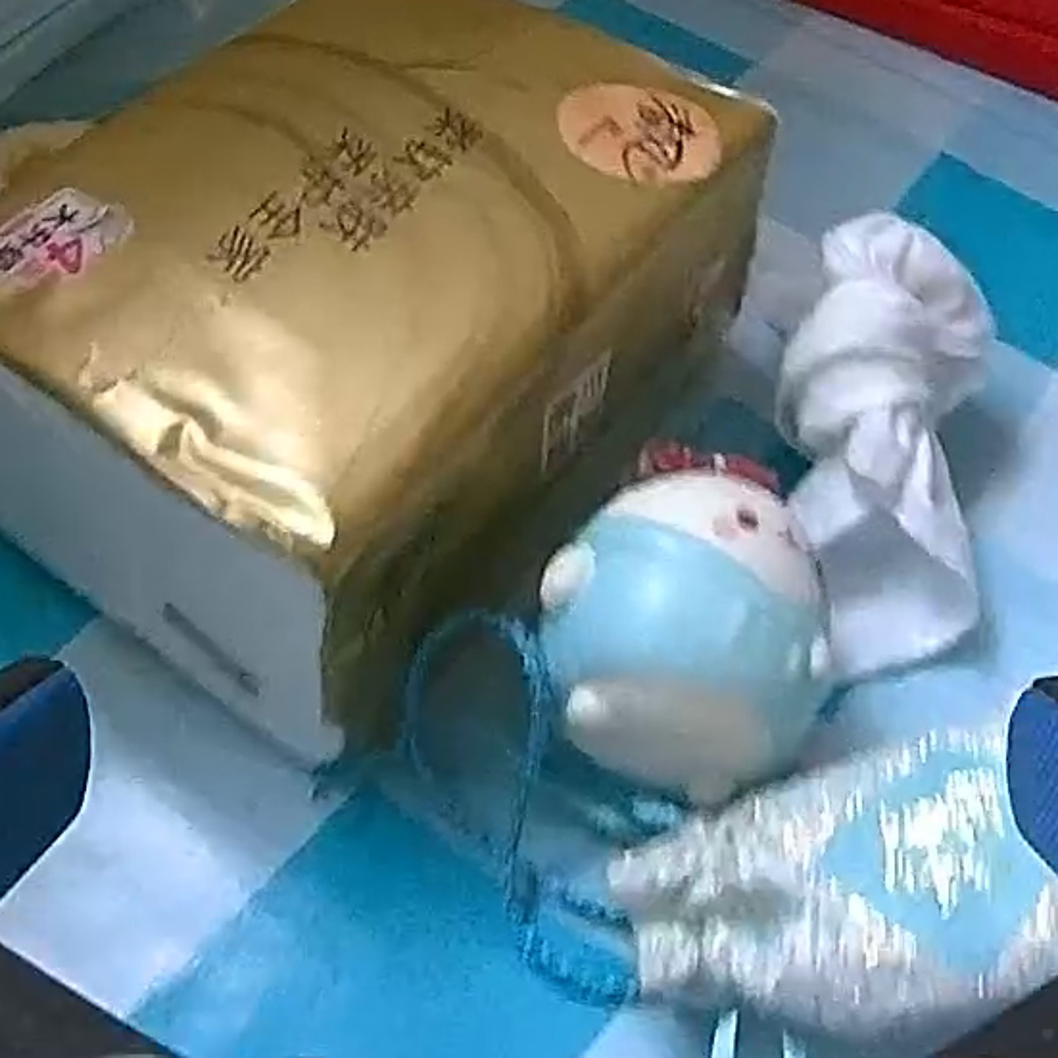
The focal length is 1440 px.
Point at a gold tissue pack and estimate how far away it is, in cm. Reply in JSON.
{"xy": [333, 283], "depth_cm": 21.9}
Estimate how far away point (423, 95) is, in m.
0.255
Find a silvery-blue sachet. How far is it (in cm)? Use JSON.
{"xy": [836, 886], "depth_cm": 17.7}
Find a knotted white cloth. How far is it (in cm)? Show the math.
Location: (884, 408)
Edge pixels: (869, 679), (889, 213)
Apparent span = √((889 - 869)² + (679 - 213)²) = 466 px
Physical span ≈ 9.0 cm
Depth = focal length · physical span / apparent span = 1440 · 9.0 / 466 = 27.8 cm
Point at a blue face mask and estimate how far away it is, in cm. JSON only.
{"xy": [25, 33], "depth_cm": 31.1}
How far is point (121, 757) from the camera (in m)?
0.225
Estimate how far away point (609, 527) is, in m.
0.220
